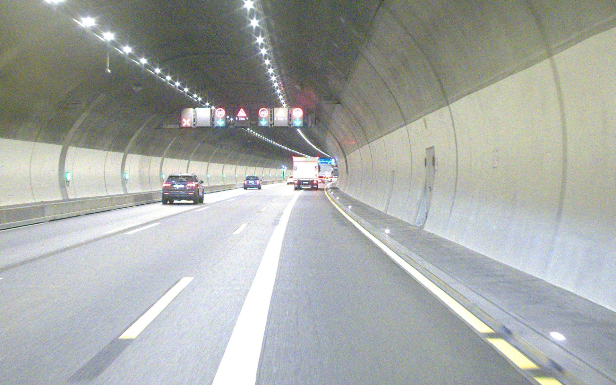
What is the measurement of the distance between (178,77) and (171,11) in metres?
24.7

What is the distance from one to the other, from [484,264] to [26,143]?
37.5 metres

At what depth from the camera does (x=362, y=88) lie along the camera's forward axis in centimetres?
4508

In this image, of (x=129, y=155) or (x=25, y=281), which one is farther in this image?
(x=129, y=155)

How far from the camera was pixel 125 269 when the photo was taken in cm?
1748

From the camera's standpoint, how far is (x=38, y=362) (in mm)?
9087

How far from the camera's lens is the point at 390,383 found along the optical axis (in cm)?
804

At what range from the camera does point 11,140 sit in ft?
159

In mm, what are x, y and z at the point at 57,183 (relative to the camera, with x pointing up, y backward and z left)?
(237, -57583, 13015)

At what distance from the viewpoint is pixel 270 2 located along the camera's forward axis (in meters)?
38.6

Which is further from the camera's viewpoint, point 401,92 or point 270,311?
point 401,92

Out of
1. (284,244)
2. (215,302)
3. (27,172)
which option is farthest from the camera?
(27,172)

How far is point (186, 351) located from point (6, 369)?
1.58 m

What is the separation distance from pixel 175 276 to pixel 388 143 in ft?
105

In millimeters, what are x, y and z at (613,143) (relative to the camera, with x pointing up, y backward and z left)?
(519, -12685, -3552)

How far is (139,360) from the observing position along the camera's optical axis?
9.13m

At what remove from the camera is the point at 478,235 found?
21356 mm

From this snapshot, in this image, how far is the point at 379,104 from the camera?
43.5 m

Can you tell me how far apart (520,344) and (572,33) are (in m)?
5.02

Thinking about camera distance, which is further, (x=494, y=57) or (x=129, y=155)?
(x=129, y=155)

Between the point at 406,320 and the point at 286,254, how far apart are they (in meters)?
9.21

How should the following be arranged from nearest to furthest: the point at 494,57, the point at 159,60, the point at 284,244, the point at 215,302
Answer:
the point at 215,302
the point at 494,57
the point at 284,244
the point at 159,60

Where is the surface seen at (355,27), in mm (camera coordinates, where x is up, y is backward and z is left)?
(4700, -32303, -1469)
